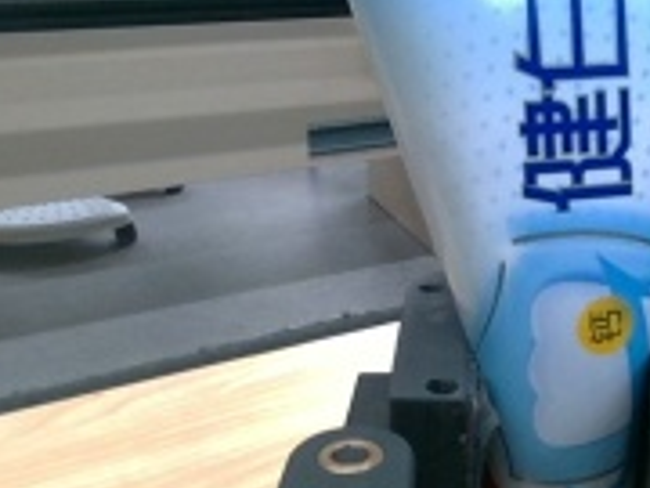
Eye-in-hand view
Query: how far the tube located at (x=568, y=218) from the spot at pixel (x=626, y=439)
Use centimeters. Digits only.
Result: 2.7
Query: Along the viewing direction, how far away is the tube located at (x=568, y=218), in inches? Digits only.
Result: 3.1
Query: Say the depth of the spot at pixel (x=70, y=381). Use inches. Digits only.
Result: 61.8
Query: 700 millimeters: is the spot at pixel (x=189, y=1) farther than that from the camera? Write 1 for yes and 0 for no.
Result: 1
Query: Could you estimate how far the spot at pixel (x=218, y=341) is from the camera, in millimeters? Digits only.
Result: 1675
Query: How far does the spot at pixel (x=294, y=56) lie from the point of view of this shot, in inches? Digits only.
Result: 61.3
